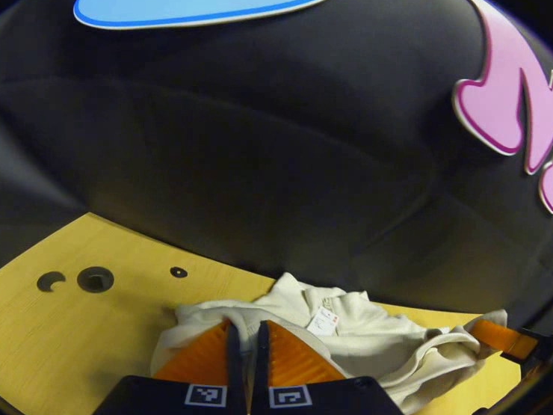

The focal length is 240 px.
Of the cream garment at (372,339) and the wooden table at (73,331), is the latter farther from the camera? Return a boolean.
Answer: false
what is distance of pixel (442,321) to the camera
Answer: Close to 354 millimeters.
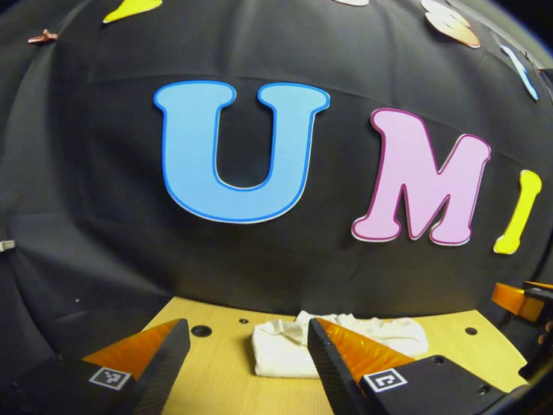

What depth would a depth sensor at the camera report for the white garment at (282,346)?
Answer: The white garment at (282,346) sits about 440 millimeters away.
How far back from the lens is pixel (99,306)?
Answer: It's roughly 504 millimeters from the lens.
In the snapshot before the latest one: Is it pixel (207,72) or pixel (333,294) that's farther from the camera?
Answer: Pixel (333,294) is the farther one.
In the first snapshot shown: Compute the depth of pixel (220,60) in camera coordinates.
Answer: I'd estimate 155 millimeters.
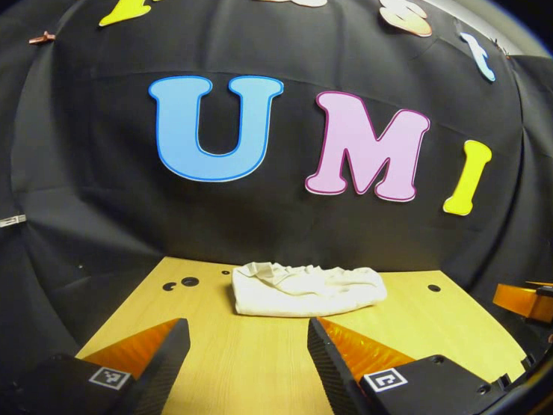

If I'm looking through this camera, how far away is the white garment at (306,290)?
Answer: 630 millimeters, roughly.
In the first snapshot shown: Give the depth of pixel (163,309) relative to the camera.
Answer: 245 millimeters or so.
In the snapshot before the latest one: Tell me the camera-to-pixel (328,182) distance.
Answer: It's roughly 466 millimeters from the lens.
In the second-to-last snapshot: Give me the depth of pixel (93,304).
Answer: 493 millimeters or so.
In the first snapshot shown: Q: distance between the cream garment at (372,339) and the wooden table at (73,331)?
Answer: I get 367 millimeters.
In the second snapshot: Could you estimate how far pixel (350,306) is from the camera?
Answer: It's roughly 590 millimeters from the lens.
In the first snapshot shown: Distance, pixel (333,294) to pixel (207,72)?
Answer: About 357 millimeters.
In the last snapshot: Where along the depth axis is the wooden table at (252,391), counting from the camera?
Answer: Close to 299 millimeters.
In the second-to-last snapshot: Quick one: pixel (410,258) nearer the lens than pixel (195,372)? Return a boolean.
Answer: false
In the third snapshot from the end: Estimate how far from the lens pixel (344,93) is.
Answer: That's 167 millimeters.
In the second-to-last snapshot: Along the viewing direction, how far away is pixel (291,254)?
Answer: Close to 522 millimeters.
